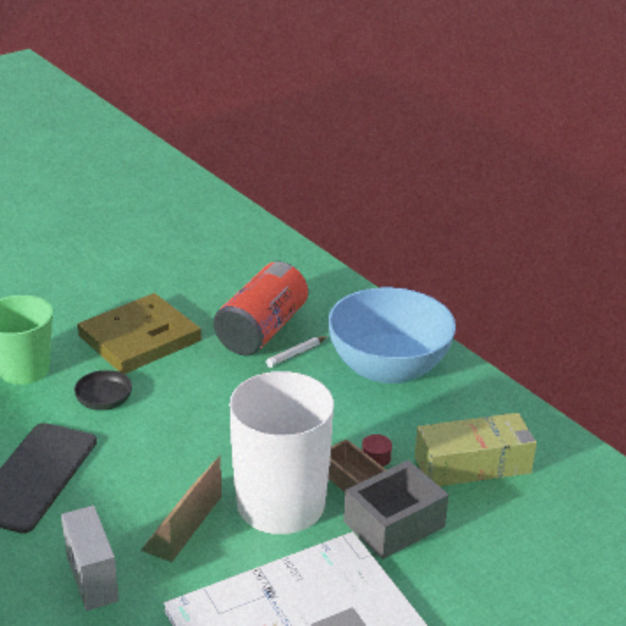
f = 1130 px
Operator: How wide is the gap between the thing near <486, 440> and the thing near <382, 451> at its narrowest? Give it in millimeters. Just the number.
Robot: 24
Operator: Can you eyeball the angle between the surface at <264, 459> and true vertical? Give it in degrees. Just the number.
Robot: 1
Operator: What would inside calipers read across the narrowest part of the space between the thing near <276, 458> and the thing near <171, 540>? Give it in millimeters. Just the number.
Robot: 13
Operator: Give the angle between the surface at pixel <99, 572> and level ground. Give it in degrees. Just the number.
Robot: 89
